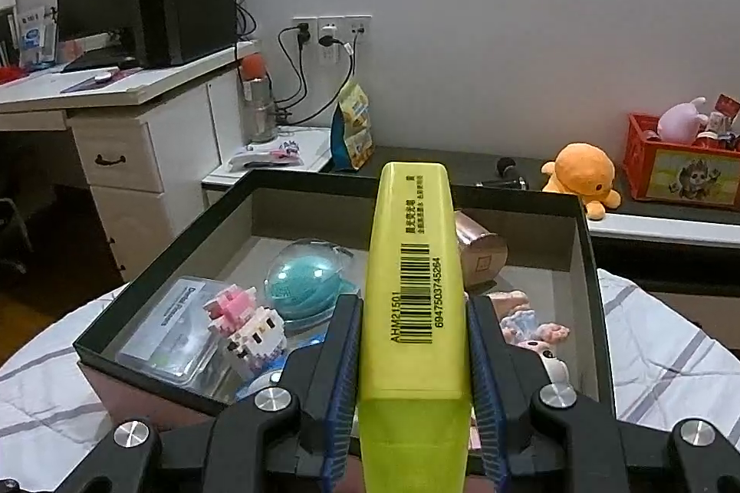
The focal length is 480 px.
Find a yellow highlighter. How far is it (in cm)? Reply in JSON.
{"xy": [413, 402], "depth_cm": 9.1}
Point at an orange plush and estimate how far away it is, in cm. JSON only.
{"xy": [583, 173], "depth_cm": 100.0}
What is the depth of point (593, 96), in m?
1.199
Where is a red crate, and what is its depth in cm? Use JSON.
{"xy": [669, 173], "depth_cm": 102.7}
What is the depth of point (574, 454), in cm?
6.2
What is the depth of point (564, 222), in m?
0.349
